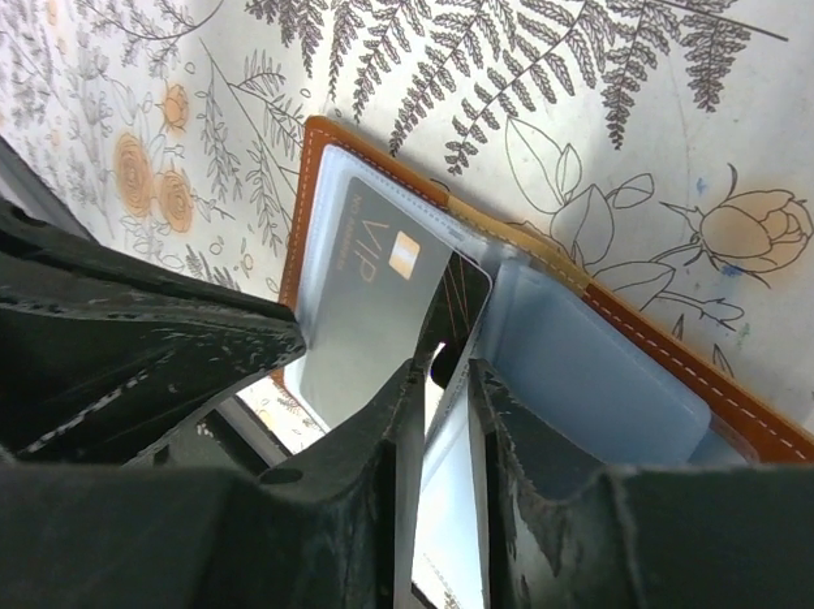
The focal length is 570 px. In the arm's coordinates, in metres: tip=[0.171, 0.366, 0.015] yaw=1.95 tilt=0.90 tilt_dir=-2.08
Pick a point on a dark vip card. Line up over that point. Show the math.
Dark vip card: pixel (404, 289)
Going straight down, the gripper lands at: (446, 372)
Error right in the image ~ -0.013 m
Error up in the image ~ 0.020 m
Image right, in the arm's axes = (cos(yaw), sin(yaw)) = (cos(1.95), sin(1.95)) = (-0.370, 0.929)
Image up, in the arm's axes = (-sin(yaw), cos(yaw)) = (-0.929, -0.370)
Move = error right * image right + error up * image up = -0.013 * (-0.370, 0.929) + 0.020 * (-0.929, -0.370) = (-0.014, -0.019) m
Target = tip + move = (0.171, 0.366) + (-0.014, -0.019) = (0.157, 0.347) m
Distance to move = sqrt((-0.014)**2 + (-0.019)**2) = 0.024 m
Lined up before moving (within 0.02 m)? 0.024 >= 0.02, so no
